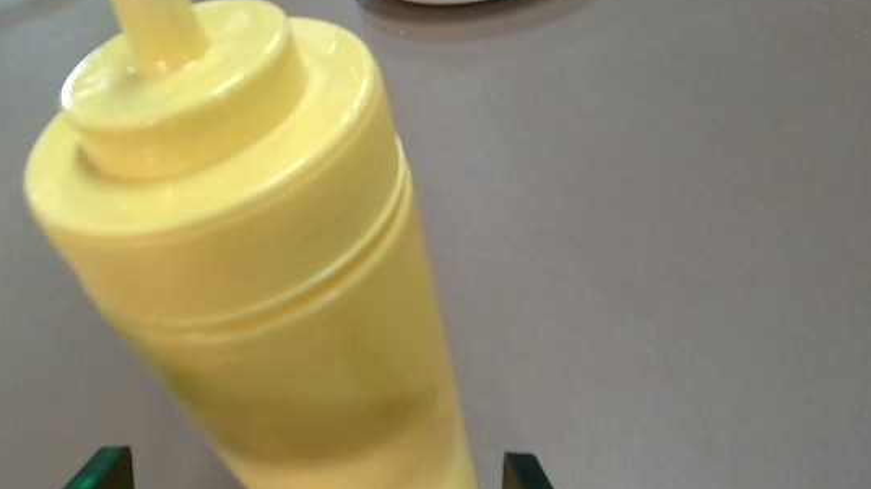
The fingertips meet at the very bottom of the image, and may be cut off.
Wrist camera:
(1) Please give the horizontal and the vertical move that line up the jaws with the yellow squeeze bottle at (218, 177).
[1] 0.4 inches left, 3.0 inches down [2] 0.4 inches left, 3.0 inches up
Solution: [2]
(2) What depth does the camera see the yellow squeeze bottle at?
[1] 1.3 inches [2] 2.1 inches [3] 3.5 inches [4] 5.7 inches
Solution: [3]
